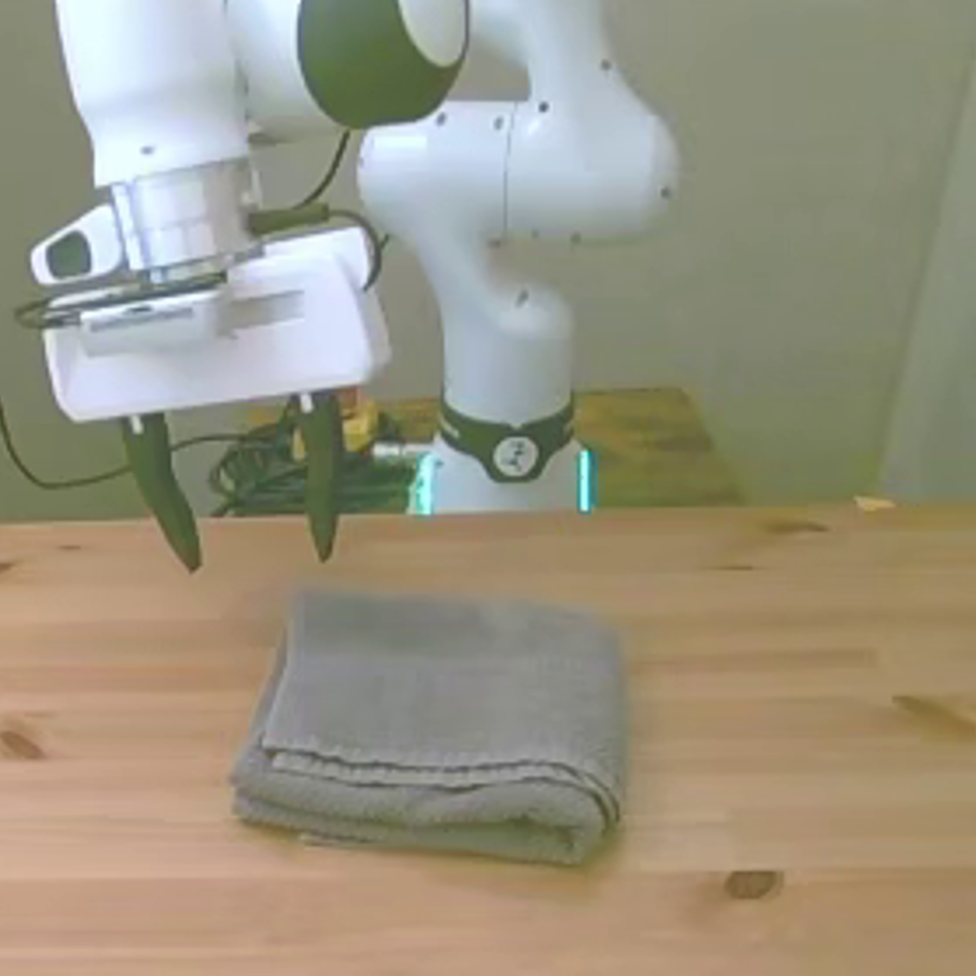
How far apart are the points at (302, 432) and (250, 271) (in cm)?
9.1
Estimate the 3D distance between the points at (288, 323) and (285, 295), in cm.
1.5
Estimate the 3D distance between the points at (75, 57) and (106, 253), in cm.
9.8
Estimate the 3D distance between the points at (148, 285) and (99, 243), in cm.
3.4
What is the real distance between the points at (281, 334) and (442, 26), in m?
0.174
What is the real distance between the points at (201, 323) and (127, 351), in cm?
4.9
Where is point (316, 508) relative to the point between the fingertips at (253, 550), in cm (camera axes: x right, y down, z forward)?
3.7, -2.2, -3.9
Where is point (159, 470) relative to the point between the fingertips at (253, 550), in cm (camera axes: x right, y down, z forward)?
-5.5, -4.7, -0.8
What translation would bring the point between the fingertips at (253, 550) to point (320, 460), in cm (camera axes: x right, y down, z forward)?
3.9, -4.8, -4.5
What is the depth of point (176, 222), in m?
0.716
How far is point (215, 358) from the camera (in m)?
0.761
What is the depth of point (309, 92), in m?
0.727
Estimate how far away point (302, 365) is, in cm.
74.2
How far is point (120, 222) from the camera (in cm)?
72.6
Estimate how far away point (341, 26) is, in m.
0.689
